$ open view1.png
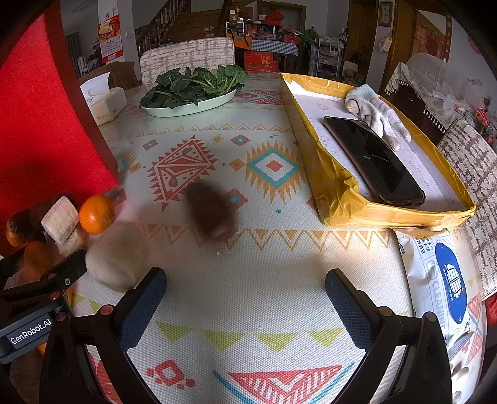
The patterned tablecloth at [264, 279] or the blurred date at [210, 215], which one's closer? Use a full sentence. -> In the comparison between the blurred date at [210, 215] and the patterned tablecloth at [264, 279], the closer to the camera is the patterned tablecloth.
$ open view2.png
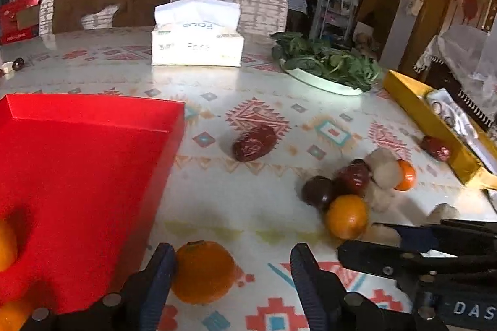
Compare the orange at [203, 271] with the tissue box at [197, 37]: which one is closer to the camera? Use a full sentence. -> Depth-wise, of the orange at [203, 271] and the tissue box at [197, 37], the nearer is the orange.
